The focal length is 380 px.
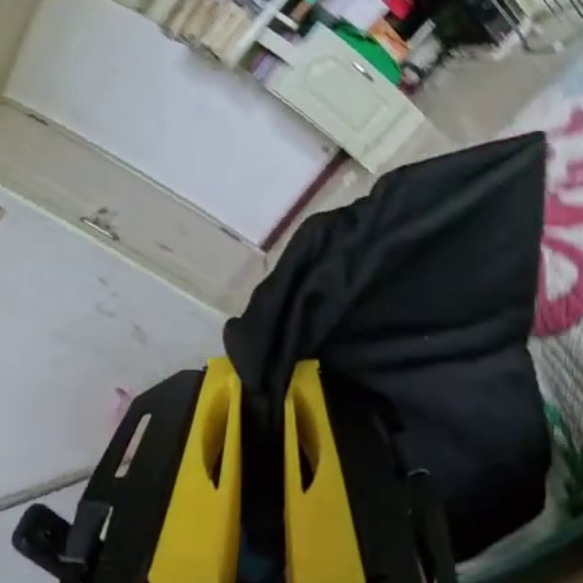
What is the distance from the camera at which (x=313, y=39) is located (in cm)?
174.9

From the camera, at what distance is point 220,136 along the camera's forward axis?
239.7 cm

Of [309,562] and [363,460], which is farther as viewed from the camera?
[363,460]

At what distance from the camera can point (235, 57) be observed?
5.887ft

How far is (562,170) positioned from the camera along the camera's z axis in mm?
330

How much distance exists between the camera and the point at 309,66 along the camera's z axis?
182.4 cm

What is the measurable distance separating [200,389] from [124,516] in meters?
0.04

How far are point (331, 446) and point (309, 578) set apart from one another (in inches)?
1.26

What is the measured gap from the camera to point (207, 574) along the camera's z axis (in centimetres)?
5.2

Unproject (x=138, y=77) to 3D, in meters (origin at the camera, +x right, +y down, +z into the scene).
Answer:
(-0.913, -1.376, 2.130)

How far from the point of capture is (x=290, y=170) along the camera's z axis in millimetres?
2573

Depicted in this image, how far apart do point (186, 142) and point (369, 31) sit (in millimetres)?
1293

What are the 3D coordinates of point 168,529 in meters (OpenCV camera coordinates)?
(-0.023, 0.044, 0.059)

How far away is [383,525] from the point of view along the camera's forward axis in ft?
0.20

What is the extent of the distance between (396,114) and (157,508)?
2260mm

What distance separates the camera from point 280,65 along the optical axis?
73.06 inches

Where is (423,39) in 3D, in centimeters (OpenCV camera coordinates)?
(82.8, -160.5, 211.1)

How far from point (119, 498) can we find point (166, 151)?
2.66 metres

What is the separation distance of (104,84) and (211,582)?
9.024 feet
